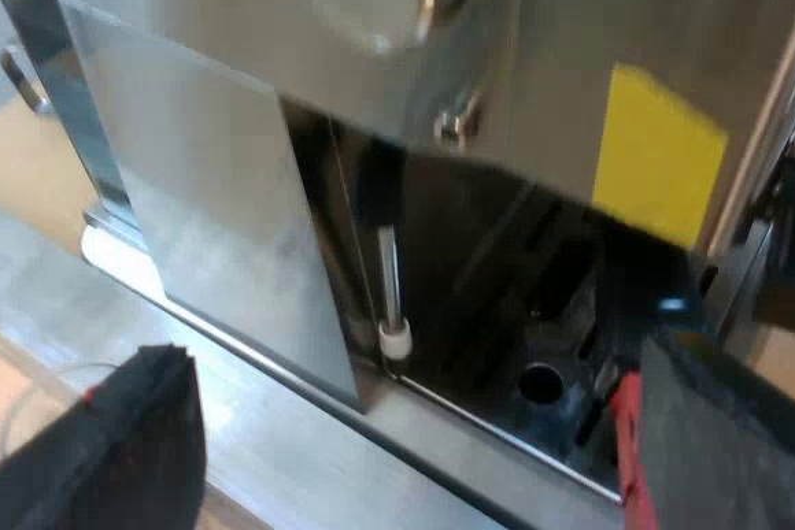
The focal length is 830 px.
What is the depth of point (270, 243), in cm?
29.9
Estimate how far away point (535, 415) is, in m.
0.343
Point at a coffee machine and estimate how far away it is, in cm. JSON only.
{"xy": [219, 51], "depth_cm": 23.9}
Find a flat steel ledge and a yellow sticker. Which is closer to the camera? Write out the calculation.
Flat steel ledge: pixel (288, 422), depth ≈ 35.1 cm
Yellow sticker: pixel (658, 154), depth ≈ 17.8 cm
Depths: 17.8 < 35.1
Closer: yellow sticker
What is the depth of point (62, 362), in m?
0.372
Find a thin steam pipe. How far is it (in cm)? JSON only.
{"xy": [389, 284], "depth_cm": 30.2}
